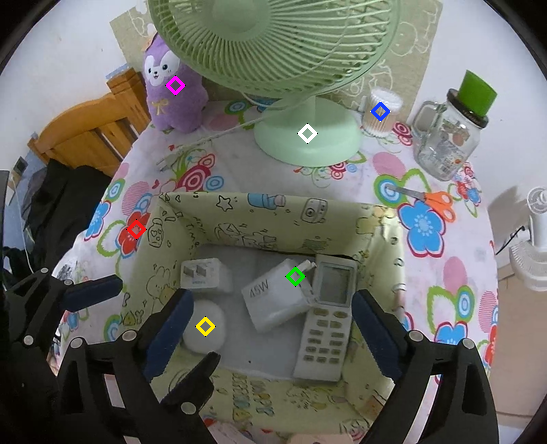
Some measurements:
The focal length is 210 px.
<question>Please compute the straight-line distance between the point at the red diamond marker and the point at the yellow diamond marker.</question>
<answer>Approximately 7.3 inches.</answer>
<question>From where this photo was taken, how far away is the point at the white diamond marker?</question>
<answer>Around 10.9 inches.</answer>
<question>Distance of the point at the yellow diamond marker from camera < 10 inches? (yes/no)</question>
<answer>yes</answer>
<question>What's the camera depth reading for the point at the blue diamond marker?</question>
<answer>About 9.9 inches.</answer>
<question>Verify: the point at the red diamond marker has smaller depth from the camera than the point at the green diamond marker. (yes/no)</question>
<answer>no</answer>
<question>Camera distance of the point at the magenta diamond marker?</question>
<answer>Looks like 10.0 inches.</answer>
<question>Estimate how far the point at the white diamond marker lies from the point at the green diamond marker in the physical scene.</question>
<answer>Best guess: 8.3 inches.</answer>
